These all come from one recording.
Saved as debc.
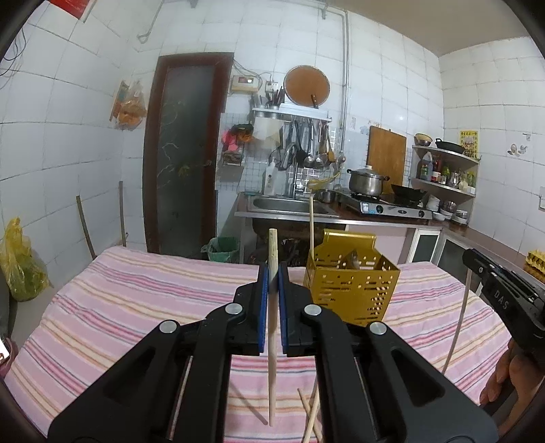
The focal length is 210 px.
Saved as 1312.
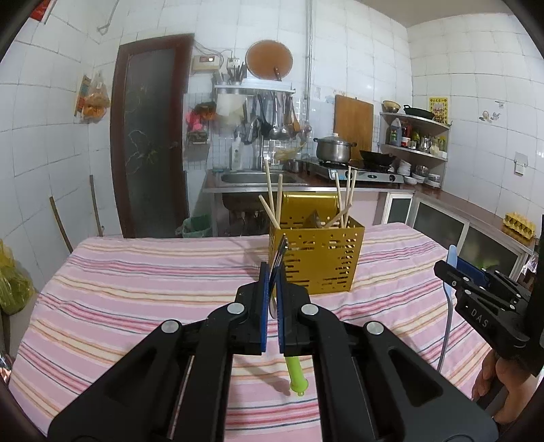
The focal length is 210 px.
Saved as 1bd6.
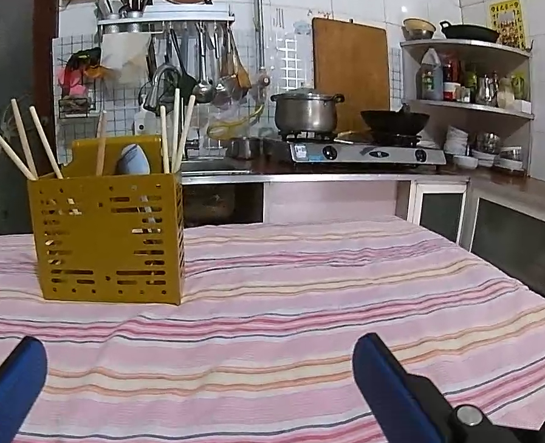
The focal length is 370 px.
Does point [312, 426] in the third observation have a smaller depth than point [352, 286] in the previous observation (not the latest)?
Yep
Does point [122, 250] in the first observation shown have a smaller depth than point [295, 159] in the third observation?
Yep
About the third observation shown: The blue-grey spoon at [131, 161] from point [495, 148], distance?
1.95 meters
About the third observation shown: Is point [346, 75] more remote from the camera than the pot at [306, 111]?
Yep
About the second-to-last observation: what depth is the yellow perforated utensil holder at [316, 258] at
0.33 meters
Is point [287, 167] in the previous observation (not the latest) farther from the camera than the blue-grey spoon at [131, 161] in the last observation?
Yep
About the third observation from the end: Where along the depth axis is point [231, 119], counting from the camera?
1.42 meters
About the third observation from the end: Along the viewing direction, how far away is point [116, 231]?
1.41 meters
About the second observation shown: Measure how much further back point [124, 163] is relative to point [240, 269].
0.91 meters
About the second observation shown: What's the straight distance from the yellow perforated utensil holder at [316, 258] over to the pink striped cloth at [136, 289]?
0.33 meters
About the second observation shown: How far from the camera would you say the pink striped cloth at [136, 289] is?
0.31 meters
